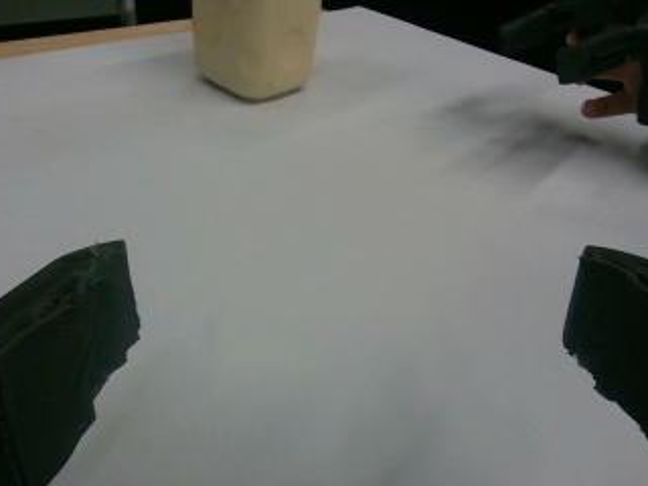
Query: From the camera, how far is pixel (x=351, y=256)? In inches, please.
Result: 9.3in.
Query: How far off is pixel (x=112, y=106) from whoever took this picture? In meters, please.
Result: 0.322m.
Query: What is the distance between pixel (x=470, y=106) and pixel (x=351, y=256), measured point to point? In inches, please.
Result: 10.5in.
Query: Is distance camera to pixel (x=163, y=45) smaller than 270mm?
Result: No.
